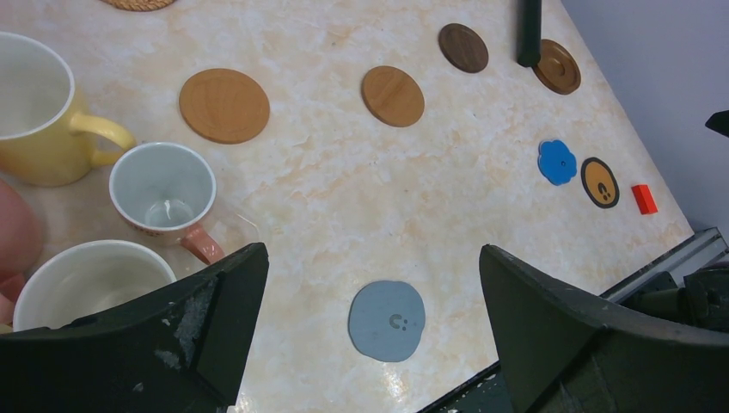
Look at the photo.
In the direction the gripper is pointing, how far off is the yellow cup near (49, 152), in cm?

11.2 centimeters

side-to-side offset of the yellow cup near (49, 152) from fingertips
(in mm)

left 224 millimeters

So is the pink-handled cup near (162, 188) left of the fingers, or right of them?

left

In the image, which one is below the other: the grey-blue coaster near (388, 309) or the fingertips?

the grey-blue coaster near (388, 309)

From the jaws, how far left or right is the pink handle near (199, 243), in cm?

left 12.9 centimeters

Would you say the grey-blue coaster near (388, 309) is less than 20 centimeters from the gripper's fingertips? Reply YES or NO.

NO

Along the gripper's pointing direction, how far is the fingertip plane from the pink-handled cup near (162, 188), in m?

0.140 meters

